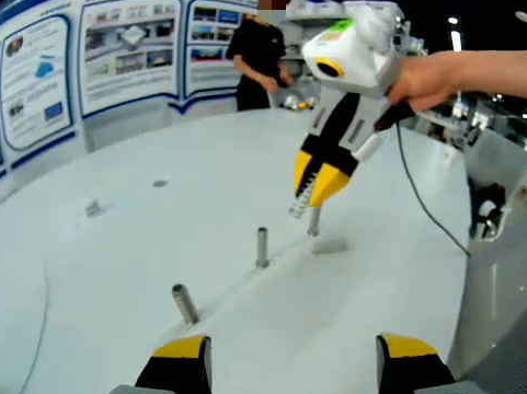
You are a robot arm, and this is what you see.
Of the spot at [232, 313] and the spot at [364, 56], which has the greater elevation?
The spot at [364, 56] is higher.
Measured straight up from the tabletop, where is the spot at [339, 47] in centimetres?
It's 26 centimetres up.
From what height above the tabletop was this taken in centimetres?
The camera is at 23 centimetres.
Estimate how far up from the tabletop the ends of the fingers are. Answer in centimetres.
The drop is 11 centimetres.
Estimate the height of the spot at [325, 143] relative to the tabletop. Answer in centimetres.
Its height is 16 centimetres.
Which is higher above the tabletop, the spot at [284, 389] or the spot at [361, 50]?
It's the spot at [361, 50].
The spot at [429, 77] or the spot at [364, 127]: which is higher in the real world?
It's the spot at [429, 77].
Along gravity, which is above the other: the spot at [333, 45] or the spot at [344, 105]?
It's the spot at [333, 45].
